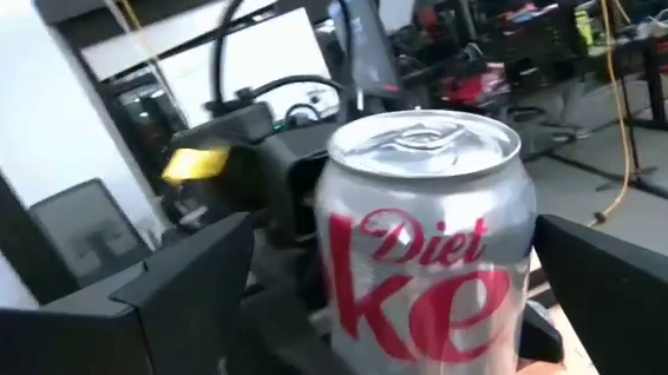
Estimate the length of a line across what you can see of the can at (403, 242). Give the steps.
Actual size: about 5.7 cm
Endpoints: (319, 242), (530, 242)
Size in the image = 530 - 319 = 211 px
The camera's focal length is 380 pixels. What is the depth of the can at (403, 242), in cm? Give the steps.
Distance from the camera = focal length * actual size / size in the image = 380 * 5.7 / 211 = 10.3 cm
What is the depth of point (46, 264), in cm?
46.6
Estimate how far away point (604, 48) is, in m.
2.252
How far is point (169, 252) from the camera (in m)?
0.077
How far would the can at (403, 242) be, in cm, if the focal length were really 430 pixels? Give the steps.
Distance from the camera = focal length * actual size / size in the image = 430 * 5.7 / 211 = 11.6 cm
